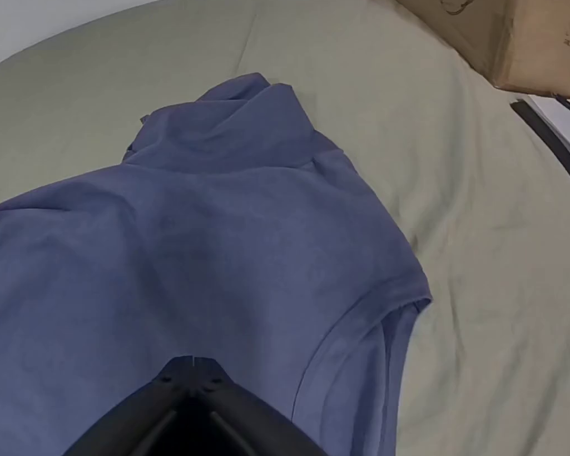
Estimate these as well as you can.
The depth at the spot at pixel (407, 439) is 17 cm.
The camera sees the spot at pixel (298, 283) at a depth of 21 cm.
The distance separating the spot at pixel (407, 439) and the spot at pixel (298, 283) is roughly 13 cm.
Comparing how far the spot at pixel (280, 297) and the spot at pixel (169, 158) are from the camera, the farther is the spot at pixel (169, 158).
From the viewpoint of this photo, the spot at pixel (151, 434) is 6 cm away.
From the viewpoint of this photo, the spot at pixel (312, 139) is 29 cm away.
From the lens, the spot at pixel (191, 252) is about 22 cm away.
The direct distance between the spot at pixel (280, 297) and the spot at pixel (312, 139) works out to 15 cm.
